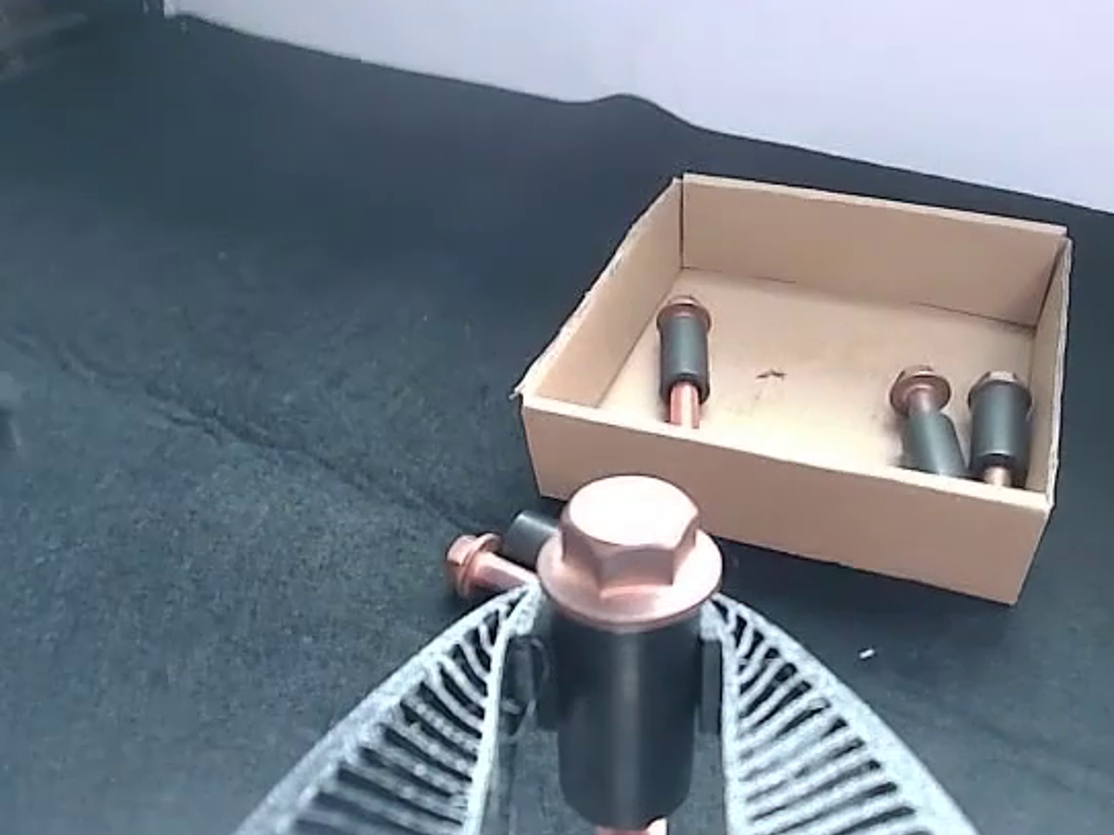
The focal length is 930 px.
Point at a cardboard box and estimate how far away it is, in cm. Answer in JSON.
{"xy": [831, 290], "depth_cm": 38.3}
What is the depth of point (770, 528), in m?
0.283
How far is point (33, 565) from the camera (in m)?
0.309
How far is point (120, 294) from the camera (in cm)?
42.4
